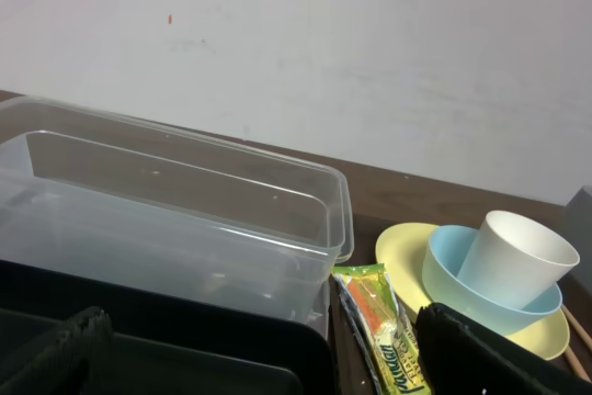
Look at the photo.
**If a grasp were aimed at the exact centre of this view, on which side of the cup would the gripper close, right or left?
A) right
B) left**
B) left

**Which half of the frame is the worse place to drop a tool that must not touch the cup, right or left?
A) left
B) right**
B) right

